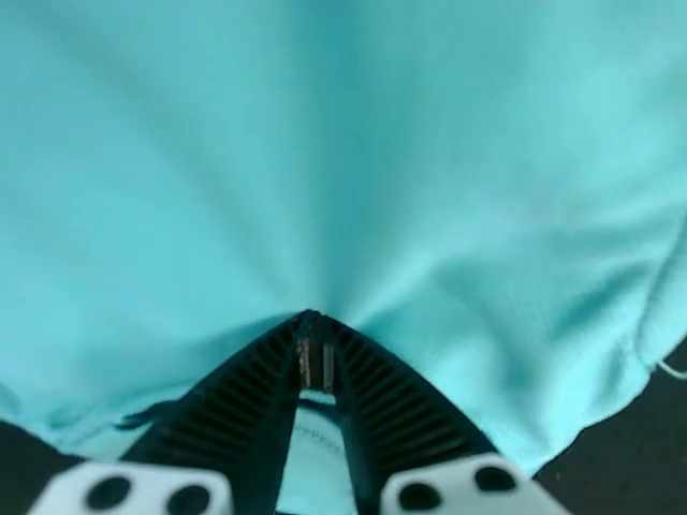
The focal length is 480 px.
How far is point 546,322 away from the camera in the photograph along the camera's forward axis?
0.404ft

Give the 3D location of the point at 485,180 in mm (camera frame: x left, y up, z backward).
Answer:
(-29, 17, -108)

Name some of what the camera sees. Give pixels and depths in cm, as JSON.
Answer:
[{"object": "teal shirt", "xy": [323, 161], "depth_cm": 10.8}]

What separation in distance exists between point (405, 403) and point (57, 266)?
0.294 feet

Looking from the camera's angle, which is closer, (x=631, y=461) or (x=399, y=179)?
(x=399, y=179)

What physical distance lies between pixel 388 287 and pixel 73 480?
75 millimetres

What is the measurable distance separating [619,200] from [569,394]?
5.4 cm

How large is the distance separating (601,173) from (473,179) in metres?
0.03

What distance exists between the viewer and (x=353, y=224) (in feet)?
0.38

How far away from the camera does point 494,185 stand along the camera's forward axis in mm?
109

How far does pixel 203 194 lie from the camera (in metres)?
0.11

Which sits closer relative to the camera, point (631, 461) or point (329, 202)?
point (329, 202)

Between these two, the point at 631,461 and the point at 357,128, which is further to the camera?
the point at 631,461

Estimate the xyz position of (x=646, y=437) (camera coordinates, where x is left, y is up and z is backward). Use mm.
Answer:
(-84, -52, -140)

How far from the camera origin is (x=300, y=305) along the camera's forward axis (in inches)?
4.97

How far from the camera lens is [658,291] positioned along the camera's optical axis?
0.372ft

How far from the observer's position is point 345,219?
11.4 centimetres

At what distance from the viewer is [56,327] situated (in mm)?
126
